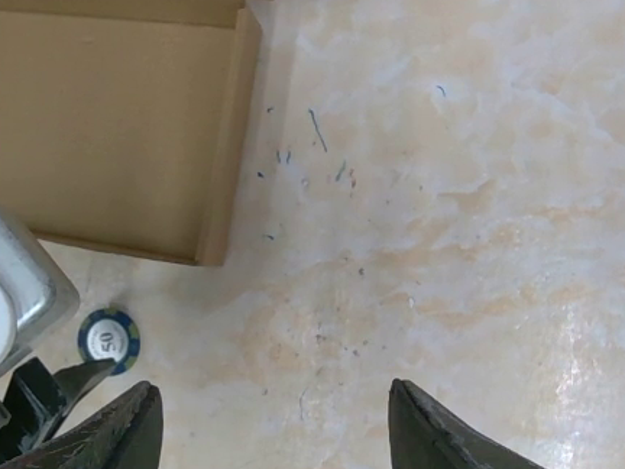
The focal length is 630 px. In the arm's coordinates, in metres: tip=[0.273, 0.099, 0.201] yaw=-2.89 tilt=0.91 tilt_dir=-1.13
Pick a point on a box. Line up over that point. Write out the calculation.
Box: at (80, 71)
Going straight down, the gripper lands at: (366, 352)
Error right in the image: about -0.166 m
Error up in the image: about 0.161 m
Image right, in the arm's axes = (cos(yaw), sin(yaw)) = (cos(-2.89), sin(-2.89)) = (-0.969, -0.249)
Image up, in the arm's axes = (-sin(yaw), cos(yaw)) = (0.249, -0.969)
Move = error right * image right + error up * image up = -0.166 * (-0.969, -0.249) + 0.161 * (0.249, -0.969) = (0.201, -0.115) m
Goal = tip + move = (0.273, 0.099) + (0.201, -0.115) = (0.474, -0.016) m
Distance to move = sqrt(0.201^2 + (-0.115)^2) = 0.232 m
Lined up already (within 0.02 m)? 0.232 >= 0.02, so no
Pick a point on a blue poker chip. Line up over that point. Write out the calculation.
Blue poker chip: at (109, 339)
Going straight down, the gripper lands at: (366, 352)
Error right in the image: about -0.150 m
Error up in the image: about 0.006 m
Image right, in the arm's axes = (cos(yaw), sin(yaw)) = (cos(-2.89), sin(-2.89)) = (-0.969, -0.249)
Image up, in the arm's axes = (-sin(yaw), cos(yaw)) = (0.249, -0.969)
Move = error right * image right + error up * image up = -0.150 * (-0.969, -0.249) + 0.006 * (0.249, -0.969) = (0.147, 0.032) m
Goal = tip + move = (0.273, 0.099) + (0.147, 0.032) = (0.420, 0.131) m
Distance to move = sqrt(0.147^2 + 0.032^2) = 0.150 m
Lined up already (within 0.02 m)? 0.150 >= 0.02, so no
